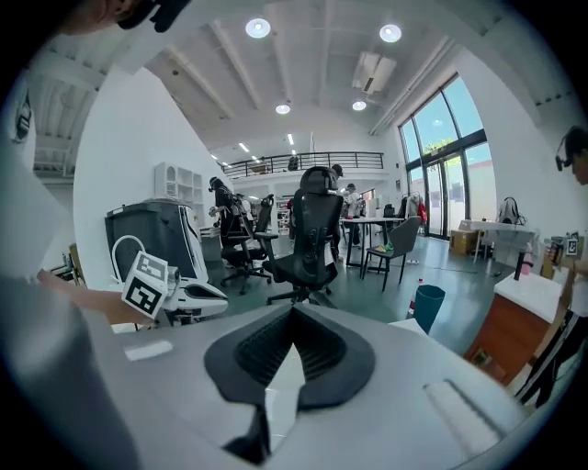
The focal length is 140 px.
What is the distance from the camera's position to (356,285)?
1480 millimetres

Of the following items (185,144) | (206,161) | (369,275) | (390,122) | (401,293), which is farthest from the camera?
(390,122)

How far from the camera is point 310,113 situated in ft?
14.852

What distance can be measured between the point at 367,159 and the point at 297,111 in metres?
3.525

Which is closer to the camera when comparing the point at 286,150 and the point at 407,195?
the point at 407,195

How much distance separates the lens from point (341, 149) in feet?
16.821

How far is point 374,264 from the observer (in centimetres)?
182.5

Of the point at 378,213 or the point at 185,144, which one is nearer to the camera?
the point at 185,144

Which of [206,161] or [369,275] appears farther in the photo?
[206,161]

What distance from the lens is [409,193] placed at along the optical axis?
4124 millimetres

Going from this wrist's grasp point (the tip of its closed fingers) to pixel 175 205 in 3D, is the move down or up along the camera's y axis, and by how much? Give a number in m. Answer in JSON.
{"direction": "up", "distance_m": 0.279}

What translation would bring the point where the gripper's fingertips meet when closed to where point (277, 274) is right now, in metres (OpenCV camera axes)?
(-0.117, 0.236, 0.874)

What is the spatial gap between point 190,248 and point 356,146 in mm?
6628

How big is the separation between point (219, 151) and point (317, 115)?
4430 mm

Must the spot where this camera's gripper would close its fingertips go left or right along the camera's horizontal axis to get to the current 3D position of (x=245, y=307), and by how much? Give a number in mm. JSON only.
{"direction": "left", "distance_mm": 458}

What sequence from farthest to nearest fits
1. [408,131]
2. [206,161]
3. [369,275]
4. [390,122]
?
[390,122]
[408,131]
[206,161]
[369,275]

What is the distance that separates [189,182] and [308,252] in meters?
2.537

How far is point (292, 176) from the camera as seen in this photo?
17.322 ft

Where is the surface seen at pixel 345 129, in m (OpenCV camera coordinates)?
(2.147, -4.453, 4.828)

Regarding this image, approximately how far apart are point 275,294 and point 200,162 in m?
3.086

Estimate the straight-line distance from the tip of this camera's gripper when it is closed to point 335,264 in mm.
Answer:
988

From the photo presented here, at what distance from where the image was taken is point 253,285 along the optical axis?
1.611 metres

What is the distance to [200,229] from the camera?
2.016 m

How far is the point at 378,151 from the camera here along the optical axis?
4993 millimetres

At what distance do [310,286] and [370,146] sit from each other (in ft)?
21.832

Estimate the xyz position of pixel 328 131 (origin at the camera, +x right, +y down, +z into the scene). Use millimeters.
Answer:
(1389, -4307, 4893)

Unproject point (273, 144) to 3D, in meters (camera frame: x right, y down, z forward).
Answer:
(-0.901, -3.786, 5.142)
